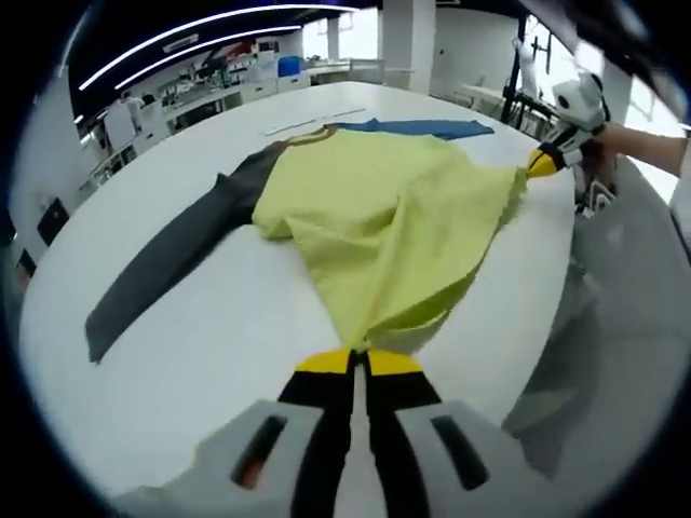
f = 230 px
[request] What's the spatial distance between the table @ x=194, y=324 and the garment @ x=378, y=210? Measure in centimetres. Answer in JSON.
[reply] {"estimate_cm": 20.5}
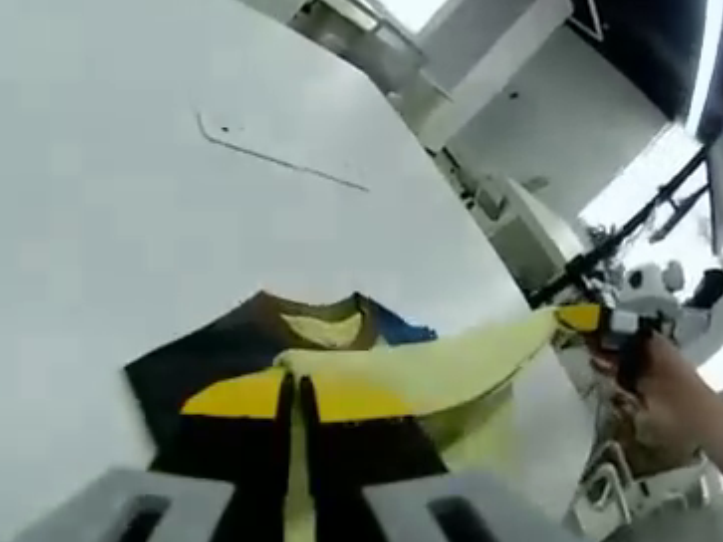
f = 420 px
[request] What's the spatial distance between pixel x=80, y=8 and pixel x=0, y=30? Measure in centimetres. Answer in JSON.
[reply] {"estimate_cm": 14.9}
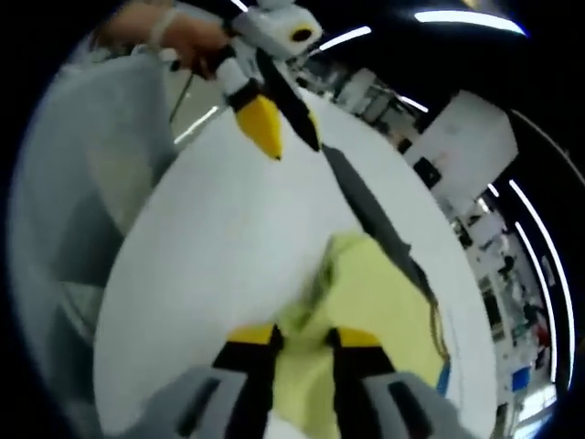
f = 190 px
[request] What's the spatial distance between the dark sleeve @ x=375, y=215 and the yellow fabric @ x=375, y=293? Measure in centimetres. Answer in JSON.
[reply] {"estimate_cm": 18.6}
